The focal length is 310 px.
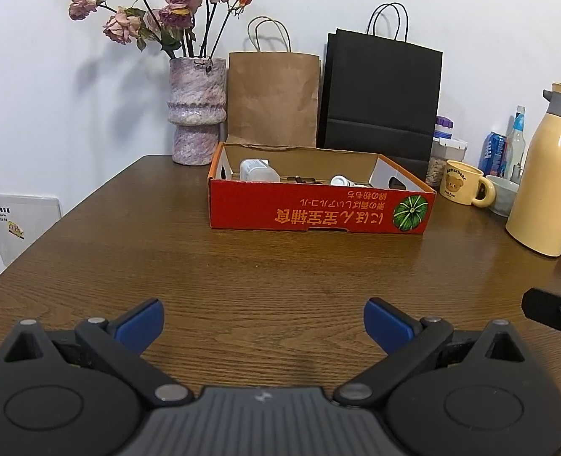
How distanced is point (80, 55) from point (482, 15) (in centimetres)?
111.9

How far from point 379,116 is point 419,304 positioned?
0.457 m

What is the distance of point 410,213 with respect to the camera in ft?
1.441

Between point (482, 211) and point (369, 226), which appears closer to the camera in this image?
point (369, 226)

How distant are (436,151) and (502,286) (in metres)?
0.418

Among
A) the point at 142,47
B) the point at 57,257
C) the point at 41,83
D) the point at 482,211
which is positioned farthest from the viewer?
the point at 41,83

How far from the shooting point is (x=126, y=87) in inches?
27.10

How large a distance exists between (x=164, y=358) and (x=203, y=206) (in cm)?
29.8

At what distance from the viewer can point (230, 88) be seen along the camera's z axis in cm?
66.4

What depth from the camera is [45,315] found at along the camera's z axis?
0.229 m

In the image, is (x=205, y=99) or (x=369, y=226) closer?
(x=369, y=226)

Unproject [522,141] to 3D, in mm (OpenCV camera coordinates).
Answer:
(714, -248, 695)

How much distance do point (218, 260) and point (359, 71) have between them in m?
0.494

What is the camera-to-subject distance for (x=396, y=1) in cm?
59.3

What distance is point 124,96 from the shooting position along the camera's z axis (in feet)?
2.294

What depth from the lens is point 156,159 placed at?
0.708 meters

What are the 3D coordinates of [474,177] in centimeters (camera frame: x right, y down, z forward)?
(42.8, -10.9, 59.3)

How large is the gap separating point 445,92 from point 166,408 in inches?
34.95

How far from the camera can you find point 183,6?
0.438 m

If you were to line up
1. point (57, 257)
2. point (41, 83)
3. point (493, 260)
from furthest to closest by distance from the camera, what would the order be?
point (41, 83) > point (493, 260) > point (57, 257)

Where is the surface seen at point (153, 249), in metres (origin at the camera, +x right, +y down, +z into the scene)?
(-0.153, 0.026, 0.357)

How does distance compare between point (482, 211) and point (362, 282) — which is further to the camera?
point (482, 211)

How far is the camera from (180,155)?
66.7cm
